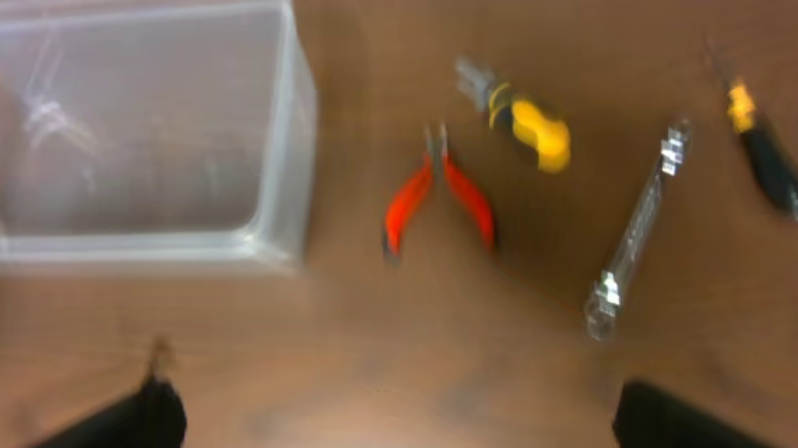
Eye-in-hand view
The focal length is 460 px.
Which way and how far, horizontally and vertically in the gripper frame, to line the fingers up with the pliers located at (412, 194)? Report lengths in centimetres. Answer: right by 1.2 centimeters, down by 3.7 centimeters
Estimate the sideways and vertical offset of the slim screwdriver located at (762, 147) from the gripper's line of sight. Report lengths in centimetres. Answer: right by 26.3 centimeters, up by 0.4 centimeters
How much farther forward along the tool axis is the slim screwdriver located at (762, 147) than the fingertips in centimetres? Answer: 25.6 centimeters
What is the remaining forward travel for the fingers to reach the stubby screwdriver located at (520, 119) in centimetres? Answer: 26.8 centimeters
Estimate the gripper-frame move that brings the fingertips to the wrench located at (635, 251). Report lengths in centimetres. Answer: right by 16.7 centimeters, down by 6.3 centimeters, forward by 21.8 centimeters
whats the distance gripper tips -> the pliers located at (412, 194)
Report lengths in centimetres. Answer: 27.0 centimeters
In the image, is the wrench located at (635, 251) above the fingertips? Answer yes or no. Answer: yes
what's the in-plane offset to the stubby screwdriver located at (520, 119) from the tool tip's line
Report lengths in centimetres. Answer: right by 8.9 centimeters, up by 2.0 centimeters
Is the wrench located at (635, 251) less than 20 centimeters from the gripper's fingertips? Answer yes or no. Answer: no
